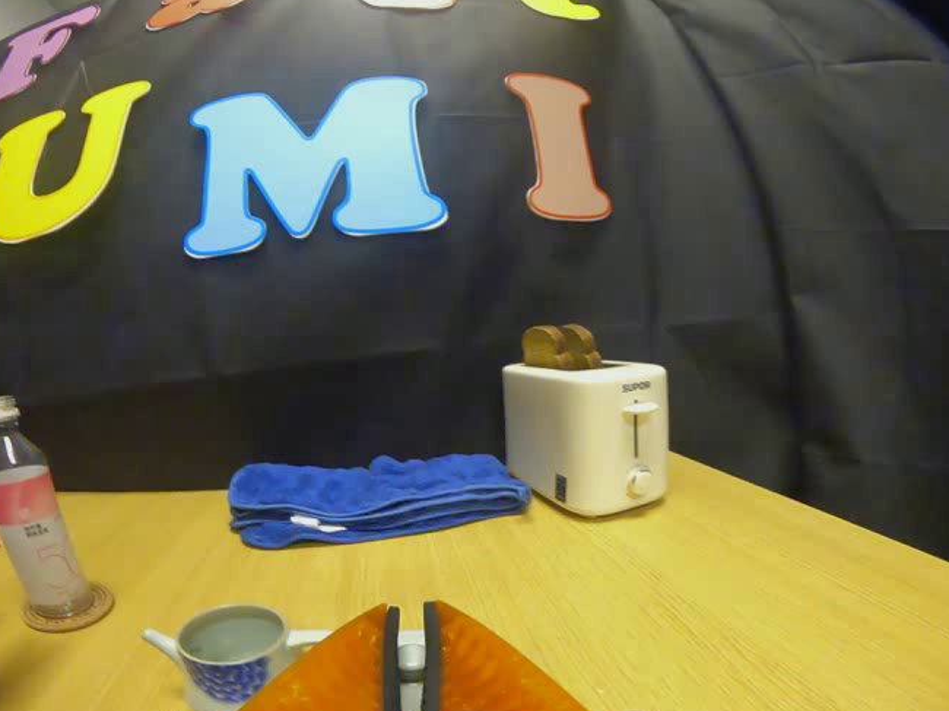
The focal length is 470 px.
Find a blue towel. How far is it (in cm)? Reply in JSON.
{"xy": [336, 505], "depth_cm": 50.3}
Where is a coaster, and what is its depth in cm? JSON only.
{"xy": [95, 610], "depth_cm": 28.6}
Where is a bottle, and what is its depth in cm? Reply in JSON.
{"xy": [12, 469], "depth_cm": 25.0}
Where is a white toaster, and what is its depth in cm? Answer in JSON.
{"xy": [589, 413], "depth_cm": 42.9}
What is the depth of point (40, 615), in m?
0.261
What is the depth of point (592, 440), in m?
0.432
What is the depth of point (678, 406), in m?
0.679
